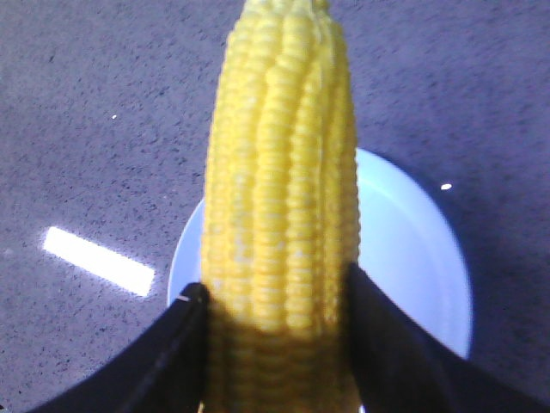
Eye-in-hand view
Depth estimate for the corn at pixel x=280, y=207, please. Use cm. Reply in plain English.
10.9cm, roughly.

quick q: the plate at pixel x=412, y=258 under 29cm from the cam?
yes

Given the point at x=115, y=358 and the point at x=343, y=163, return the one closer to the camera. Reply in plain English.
The point at x=115, y=358 is the nearer one.

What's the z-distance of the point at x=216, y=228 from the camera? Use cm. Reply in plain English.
The point at x=216, y=228 sits about 11.6cm away.

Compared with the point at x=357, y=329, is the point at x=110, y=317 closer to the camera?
no

